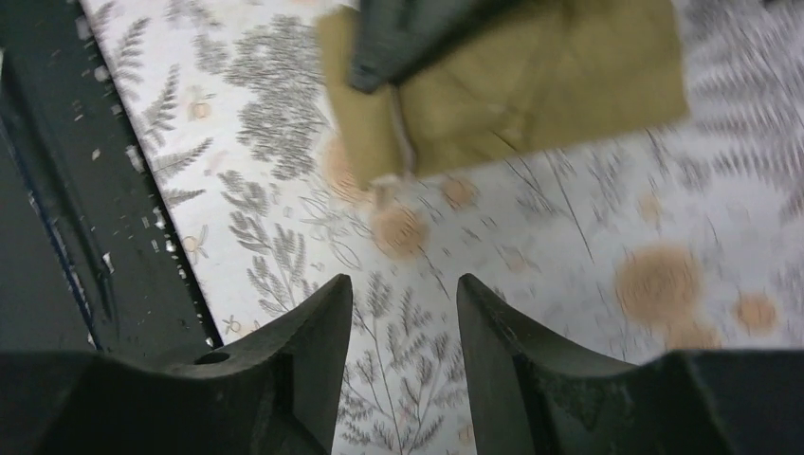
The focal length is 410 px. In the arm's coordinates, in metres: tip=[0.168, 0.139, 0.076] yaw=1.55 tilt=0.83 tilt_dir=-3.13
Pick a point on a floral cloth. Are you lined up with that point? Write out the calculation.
Floral cloth: pixel (629, 234)
Going straight down, the gripper lands at: (410, 259)
Gap right in the picture ≈ 0.117 m
Gap up in the picture ≈ 0.012 m
Picture right, in the arm's axes = (cos(yaw), sin(yaw)) = (cos(1.55), sin(1.55)) = (0.021, 1.000)
Picture up, in the arm's axes = (-sin(yaw), cos(yaw)) = (-1.000, 0.021)
Move = gap right * picture right + gap up * picture up = 0.117 * (0.021, 1.000) + 0.012 * (-1.000, 0.021) = (-0.010, 0.117) m
New position = tip + move = (0.168, 0.139) + (-0.010, 0.117) = (0.158, 0.256) m
Length of the move = sqrt((-0.010)^2 + 0.117^2) = 0.117 m
Lined up (within 0.02 m)? 0.117 >= 0.02, so no
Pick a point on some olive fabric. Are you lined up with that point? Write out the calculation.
Olive fabric: pixel (562, 78)
Going straight down, the gripper lands at: (410, 259)
Gap right in the picture ≈ 0.077 m
Gap up in the picture ≈ 0.093 m
Picture right, in the arm's axes = (cos(yaw), sin(yaw)) = (cos(1.55), sin(1.55)) = (0.021, 1.000)
Picture up, in the arm's axes = (-sin(yaw), cos(yaw)) = (-1.000, 0.021)
Move = gap right * picture right + gap up * picture up = 0.077 * (0.021, 1.000) + 0.093 * (-1.000, 0.021) = (-0.091, 0.079) m
New position = tip + move = (0.168, 0.139) + (-0.091, 0.079) = (0.077, 0.218) m
Length of the move = sqrt((-0.091)^2 + 0.079^2) = 0.121 m
Lined up (within 0.02 m)? 0.121 >= 0.02, so no
